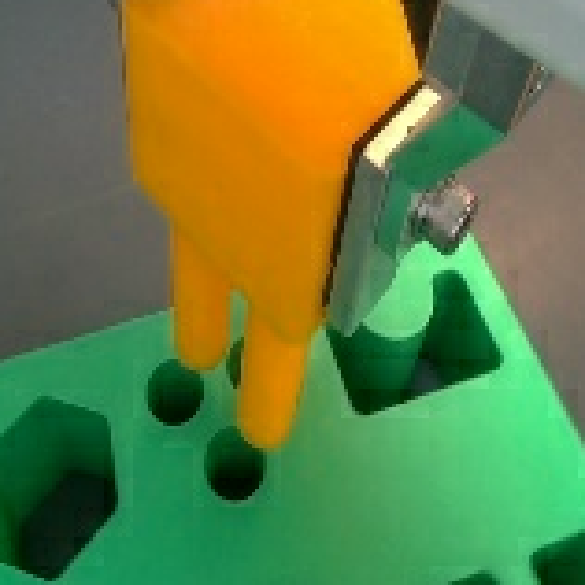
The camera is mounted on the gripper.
Taking depth into account, what's the distance between the spot at pixel (153, 1) and the spot at pixel (583, 146)? A rough figure will do. Tell me briefly.
12 inches
Taking depth into account, what's the distance between the spot at pixel (497, 453) and the spot at pixel (457, 149)? A rough figure will do. Tell me briefly.
5 inches
Taking depth into account, what's the distance between the spot at pixel (149, 431) and the spot at pixel (201, 186)? A rough figure will do. Tell me briefly.
4 inches
